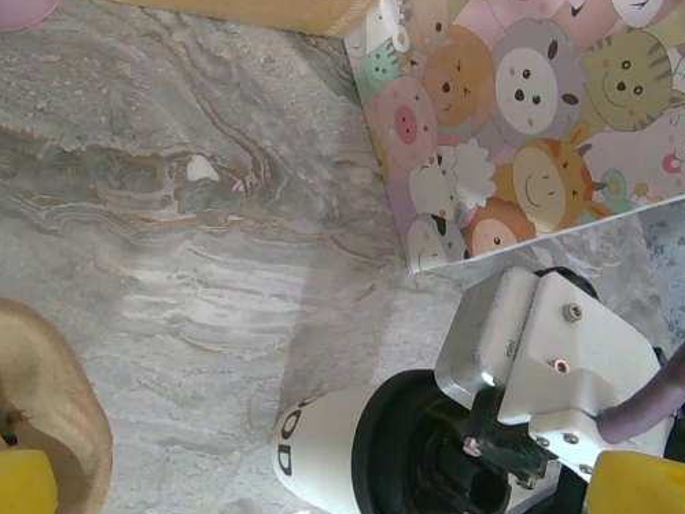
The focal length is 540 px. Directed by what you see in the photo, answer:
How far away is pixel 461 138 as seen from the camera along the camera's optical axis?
0.376m

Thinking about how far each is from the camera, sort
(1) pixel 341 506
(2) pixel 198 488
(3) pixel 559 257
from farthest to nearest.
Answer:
(3) pixel 559 257 > (2) pixel 198 488 > (1) pixel 341 506

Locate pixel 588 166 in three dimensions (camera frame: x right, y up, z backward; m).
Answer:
(0.139, 0.051, -0.314)

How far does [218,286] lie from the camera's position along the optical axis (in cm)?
33.2

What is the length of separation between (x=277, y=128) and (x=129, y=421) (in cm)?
22.0

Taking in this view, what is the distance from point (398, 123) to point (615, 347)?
0.926 ft

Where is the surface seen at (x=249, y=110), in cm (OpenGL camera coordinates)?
(-6.5, 10.2, -37.6)

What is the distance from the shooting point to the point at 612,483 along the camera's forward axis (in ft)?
0.285

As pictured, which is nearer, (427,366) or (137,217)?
(137,217)

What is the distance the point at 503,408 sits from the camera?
141mm

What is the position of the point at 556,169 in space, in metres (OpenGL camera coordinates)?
(0.127, 0.052, -0.329)

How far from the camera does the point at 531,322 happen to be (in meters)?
0.153

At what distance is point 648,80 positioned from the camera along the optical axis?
11.13 inches

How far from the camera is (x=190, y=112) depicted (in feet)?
1.140

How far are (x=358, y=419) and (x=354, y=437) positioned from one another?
1.0cm

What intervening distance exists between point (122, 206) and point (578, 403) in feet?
0.849

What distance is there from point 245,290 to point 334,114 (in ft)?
0.538

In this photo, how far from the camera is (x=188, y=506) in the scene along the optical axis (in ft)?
0.957

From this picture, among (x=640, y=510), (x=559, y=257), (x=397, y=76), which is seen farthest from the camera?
(x=559, y=257)

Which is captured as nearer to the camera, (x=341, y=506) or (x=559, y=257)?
(x=341, y=506)

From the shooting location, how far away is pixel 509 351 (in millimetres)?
150

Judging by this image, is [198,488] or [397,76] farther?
[397,76]

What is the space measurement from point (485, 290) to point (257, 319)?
20.5 cm
